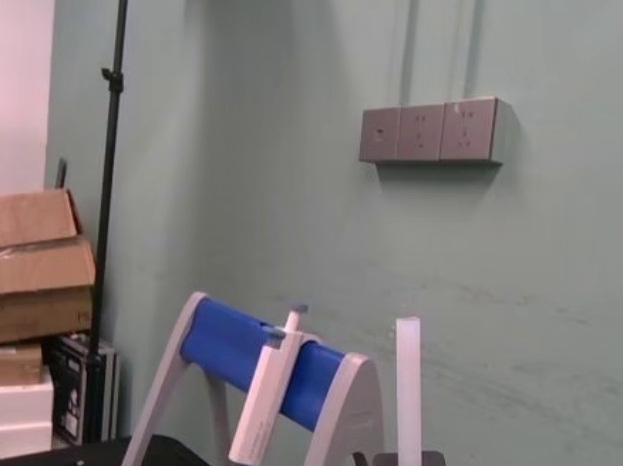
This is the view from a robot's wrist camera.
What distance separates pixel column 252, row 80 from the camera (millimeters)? 1265
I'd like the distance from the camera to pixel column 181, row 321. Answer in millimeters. 656
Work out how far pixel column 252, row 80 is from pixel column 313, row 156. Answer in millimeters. 291
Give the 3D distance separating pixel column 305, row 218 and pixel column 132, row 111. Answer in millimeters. 894
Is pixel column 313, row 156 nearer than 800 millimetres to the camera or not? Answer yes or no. no
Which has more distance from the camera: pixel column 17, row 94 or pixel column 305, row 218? pixel column 17, row 94
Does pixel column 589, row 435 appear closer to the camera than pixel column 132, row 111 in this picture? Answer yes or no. yes
